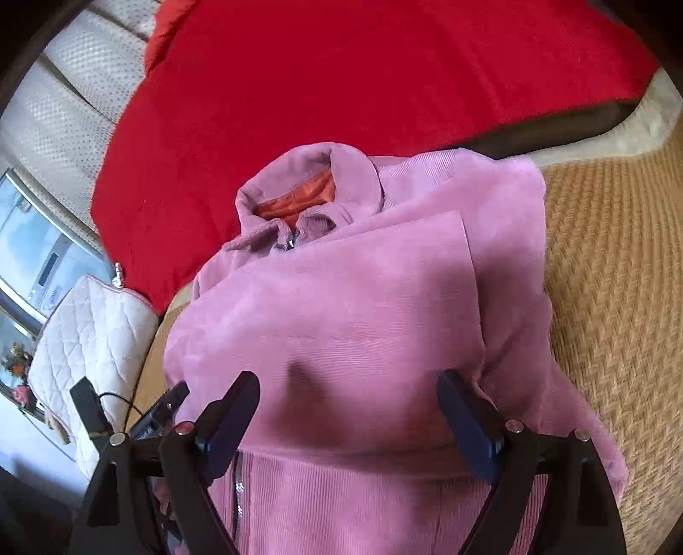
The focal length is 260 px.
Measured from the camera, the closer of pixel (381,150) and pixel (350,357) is pixel (350,357).
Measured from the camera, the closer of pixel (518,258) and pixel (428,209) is pixel (518,258).
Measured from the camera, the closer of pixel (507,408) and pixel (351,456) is pixel (507,408).
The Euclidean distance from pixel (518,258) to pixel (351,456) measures 144 mm.
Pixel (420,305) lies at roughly 133 mm from the camera.
